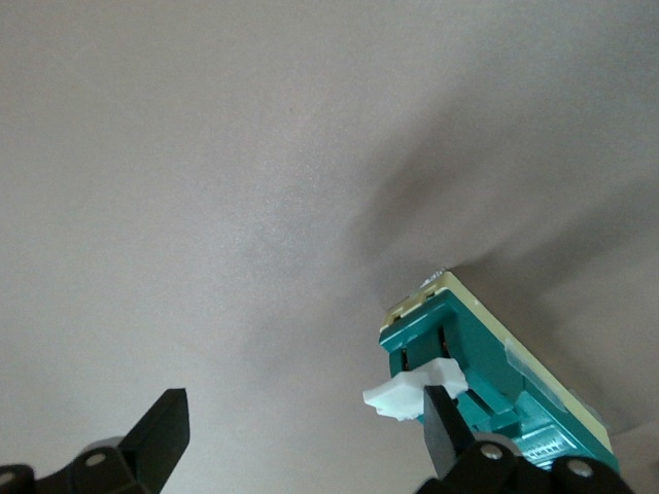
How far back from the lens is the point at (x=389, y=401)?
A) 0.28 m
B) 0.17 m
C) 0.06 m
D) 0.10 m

B) 0.17 m

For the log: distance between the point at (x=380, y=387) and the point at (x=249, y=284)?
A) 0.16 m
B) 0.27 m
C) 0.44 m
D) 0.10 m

D) 0.10 m

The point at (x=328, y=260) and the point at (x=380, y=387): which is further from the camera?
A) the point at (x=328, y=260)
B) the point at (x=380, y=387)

A) the point at (x=328, y=260)

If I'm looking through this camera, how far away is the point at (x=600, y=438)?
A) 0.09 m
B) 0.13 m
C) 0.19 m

C) 0.19 m

